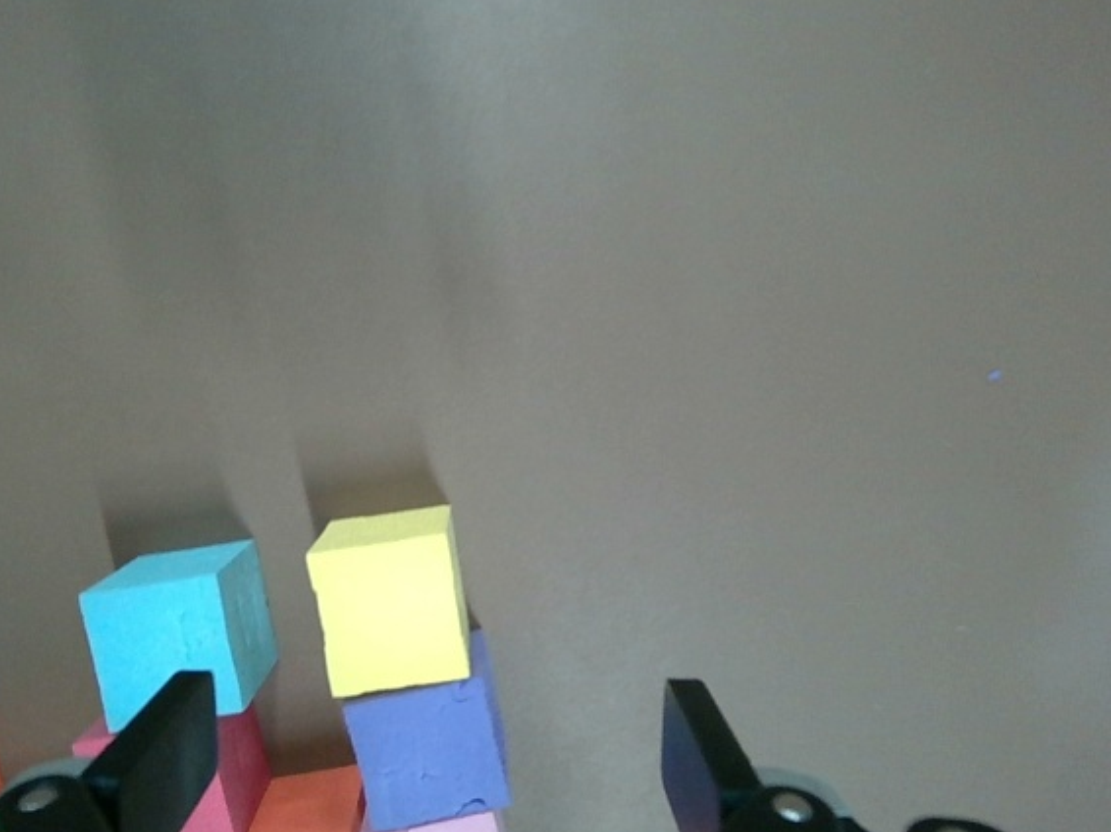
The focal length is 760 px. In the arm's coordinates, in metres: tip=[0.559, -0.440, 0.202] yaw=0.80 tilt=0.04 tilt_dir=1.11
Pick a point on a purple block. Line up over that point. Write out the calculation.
Purple block: at (428, 744)
Going straight down, the gripper lands at: (451, 555)
Offset right in the image ~ -0.012 m
Offset up in the image ~ -0.083 m
Image right, in the arm's axes = (cos(yaw), sin(yaw)) = (cos(0.80), sin(0.80)) = (0.697, 0.717)
Image up, in the arm's axes = (-sin(yaw), cos(yaw)) = (-0.717, 0.697)
Move = offset right * image right + offset up * image up = -0.012 * (0.697, 0.717) + (-0.083) * (-0.717, 0.697) = (0.051, -0.066) m
Target = tip + move = (0.559, -0.440) + (0.051, -0.066) = (0.610, -0.506) m
Length of the move = sqrt(0.051**2 + (-0.066)**2) = 0.083 m
Lined up before the move (within 0.02 m)? 0.083 >= 0.02, so no
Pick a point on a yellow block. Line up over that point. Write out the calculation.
Yellow block: at (385, 573)
Going straight down, the gripper lands at: (451, 555)
Offset right in the image ~ -0.027 m
Offset up in the image ~ -0.007 m
Image right, in the arm's axes = (cos(yaw), sin(yaw)) = (cos(0.80), sin(0.80)) = (0.697, 0.717)
Image up, in the arm's axes = (-sin(yaw), cos(yaw)) = (-0.717, 0.697)
Move = offset right * image right + offset up * image up = -0.027 * (0.697, 0.717) + (-0.007) * (-0.717, 0.697) = (-0.014, -0.024) m
Target = tip + move = (0.559, -0.440) + (-0.014, -0.024) = (0.545, -0.464) m
Length of the move = sqrt((-0.014)**2 + (-0.024)**2) = 0.028 m
Lined up before the move (within 0.02 m)? 0.028 >= 0.02, so no
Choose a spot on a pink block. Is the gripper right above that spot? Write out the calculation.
Pink block: at (218, 823)
Going straight down, the gripper lands at: (451, 555)
Offset right in the image ~ -0.103 m
Offset up in the image ~ -0.115 m
Image right, in the arm's axes = (cos(yaw), sin(yaw)) = (cos(0.80), sin(0.80)) = (0.697, 0.717)
Image up, in the arm's axes = (-sin(yaw), cos(yaw)) = (-0.717, 0.697)
Move = offset right * image right + offset up * image up = -0.103 * (0.697, 0.717) + (-0.115) * (-0.717, 0.697) = (0.011, -0.154) m
Target = tip + move = (0.559, -0.440) + (0.011, -0.154) = (0.570, -0.594) m
Length of the move = sqrt(0.011**2 + (-0.154)**2) = 0.154 m
Lined up (within 0.02 m)? 0.154 >= 0.02, so no
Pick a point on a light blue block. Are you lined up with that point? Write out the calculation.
Light blue block: at (189, 609)
Going straight down, the gripper lands at: (451, 555)
Offset right in the image ~ -0.109 m
Offset up in the image ~ -0.020 m
Image right, in the arm's axes = (cos(yaw), sin(yaw)) = (cos(0.80), sin(0.80)) = (0.697, 0.717)
Image up, in the arm's axes = (-sin(yaw), cos(yaw)) = (-0.717, 0.697)
Move = offset right * image right + offset up * image up = -0.109 * (0.697, 0.717) + (-0.020) * (-0.717, 0.697) = (-0.062, -0.092) m
Target = tip + move = (0.559, -0.440) + (-0.062, -0.092) = (0.497, -0.532) m
Length of the move = sqrt((-0.062)**2 + (-0.092)**2) = 0.111 m
Lined up (within 0.02 m)? 0.111 >= 0.02, so no
